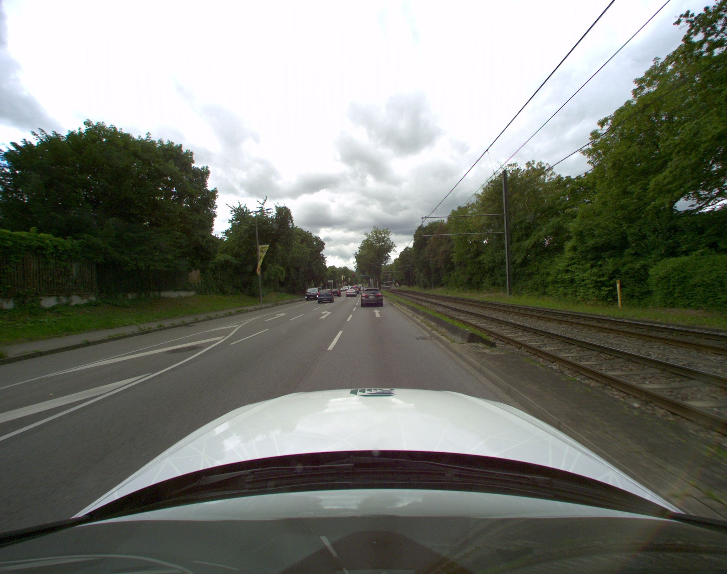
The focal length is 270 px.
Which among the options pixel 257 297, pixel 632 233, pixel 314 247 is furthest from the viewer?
pixel 314 247

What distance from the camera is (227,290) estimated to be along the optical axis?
30.0 meters

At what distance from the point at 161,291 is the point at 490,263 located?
1145 inches

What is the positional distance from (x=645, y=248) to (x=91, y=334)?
82.9ft

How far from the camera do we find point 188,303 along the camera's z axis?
71.8 ft

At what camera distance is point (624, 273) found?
555 inches

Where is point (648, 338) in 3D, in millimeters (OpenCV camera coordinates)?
(7526, 1400, 7310)

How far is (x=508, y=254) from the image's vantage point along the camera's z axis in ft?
78.6

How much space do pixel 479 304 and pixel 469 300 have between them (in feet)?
21.3

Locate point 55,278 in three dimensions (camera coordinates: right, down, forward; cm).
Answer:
(-1499, -32, 1301)

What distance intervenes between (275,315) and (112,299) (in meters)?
9.92

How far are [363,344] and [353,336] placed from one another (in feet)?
3.91

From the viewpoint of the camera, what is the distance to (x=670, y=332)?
805 cm

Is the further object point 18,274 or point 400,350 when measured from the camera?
point 18,274

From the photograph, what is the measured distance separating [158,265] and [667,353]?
22.3 metres

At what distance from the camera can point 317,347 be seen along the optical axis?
7.04 m

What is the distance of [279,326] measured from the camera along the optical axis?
37.2 feet

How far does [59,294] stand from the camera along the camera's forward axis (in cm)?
1316

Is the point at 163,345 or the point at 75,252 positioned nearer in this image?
the point at 163,345

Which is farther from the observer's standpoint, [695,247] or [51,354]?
[695,247]

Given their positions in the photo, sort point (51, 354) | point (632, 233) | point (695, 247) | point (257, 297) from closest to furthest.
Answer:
1. point (51, 354)
2. point (695, 247)
3. point (632, 233)
4. point (257, 297)

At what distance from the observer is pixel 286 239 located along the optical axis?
111 ft

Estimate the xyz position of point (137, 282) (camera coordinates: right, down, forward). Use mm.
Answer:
(-16115, -172, 18964)
